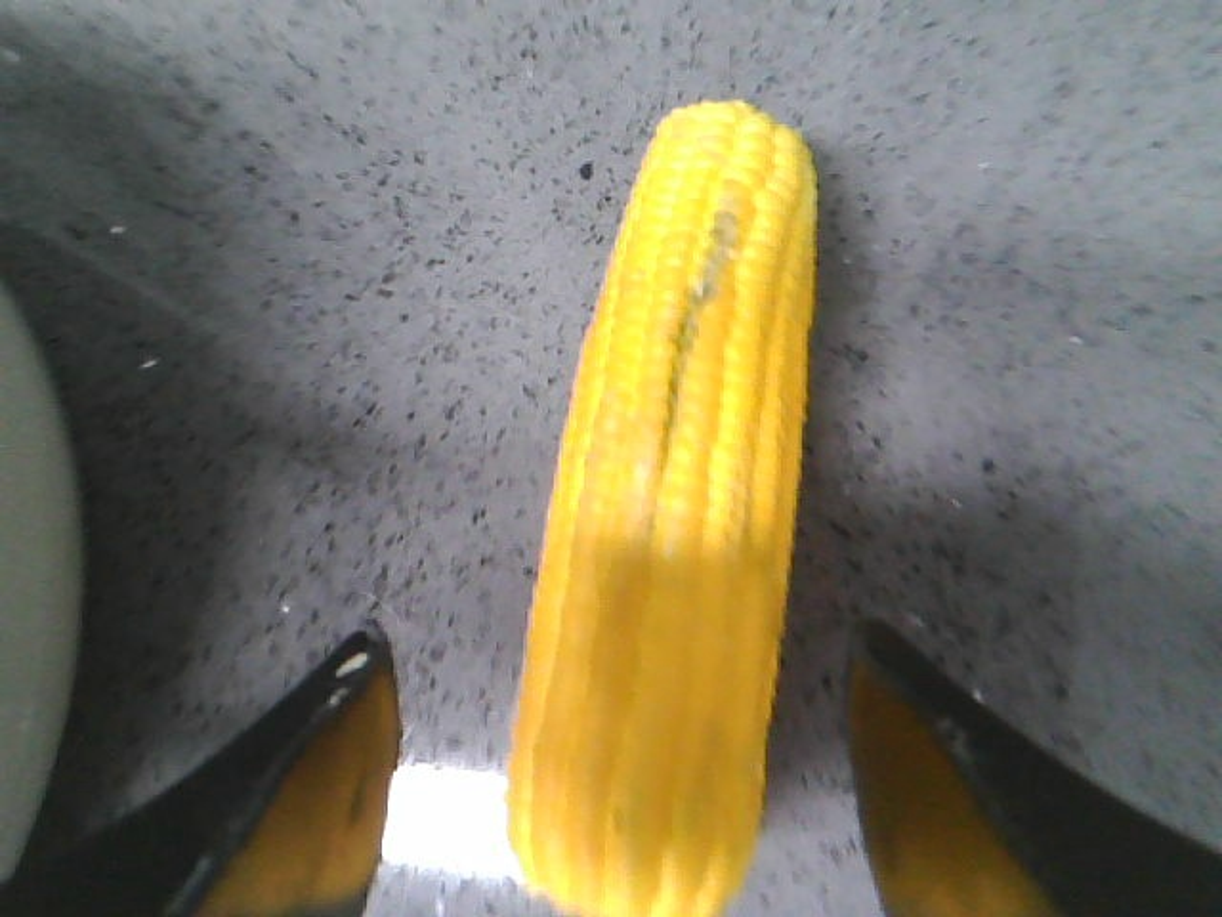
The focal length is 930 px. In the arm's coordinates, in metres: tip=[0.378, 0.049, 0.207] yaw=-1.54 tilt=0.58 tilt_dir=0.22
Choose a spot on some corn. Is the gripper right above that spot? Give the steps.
Corn: pixel (669, 539)
Where the gripper would land: (656, 675)
Error right in the picture ≈ 0.004 m
Error up in the picture ≈ 0.023 m
Picture right, in the arm's axes = (cos(yaw), sin(yaw)) = (cos(-1.54), sin(-1.54)) = (0.031, -1.000)
Picture up, in the arm's axes = (-sin(yaw), cos(yaw)) = (1.000, 0.031)
Move = error right * picture right + error up * picture up = 0.004 * (0.031, -1.000) + 0.023 * (1.000, 0.031) = (0.023, -0.003) m
New position = tip + move = (0.378, 0.049) + (0.023, -0.003) = (0.401, 0.046) m
Length of the move = sqrt(0.023^2 + (-0.003)^2) = 0.023 m
Lined up (within 0.02 m)? 0.023 >= 0.02, so no
